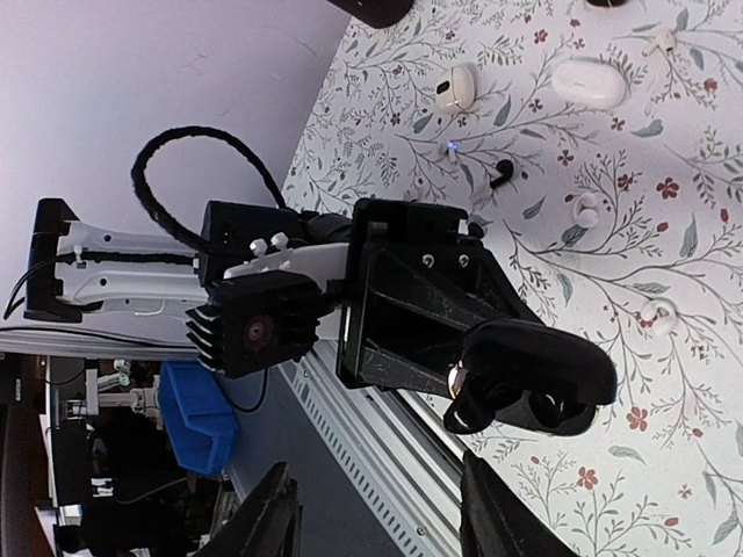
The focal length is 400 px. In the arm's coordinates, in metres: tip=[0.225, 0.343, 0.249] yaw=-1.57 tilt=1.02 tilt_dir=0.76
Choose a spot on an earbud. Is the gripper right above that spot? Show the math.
Earbud: at (586, 217)
Going straight down, the gripper lands at: (618, 390)
Offset right in the image ≈ -0.006 m
Offset up in the image ≈ 0.132 m
Image right, in the arm's axes = (cos(yaw), sin(yaw)) = (cos(-1.57), sin(-1.57)) = (0.001, -1.000)
Image up, in the arm's axes = (-sin(yaw), cos(yaw)) = (1.000, 0.001)
Move = offset right × image right + offset up × image up = -0.006 × (0.001, -1.000) + 0.132 × (1.000, 0.001) = (0.132, 0.006) m
Goal = tip + move = (0.225, 0.343) + (0.132, 0.006) = (0.357, 0.349) m
Distance to move = √(0.132² + 0.006²) = 0.132 m
Lined up (within 0.02 m)? 0.132 ≥ 0.02, so no
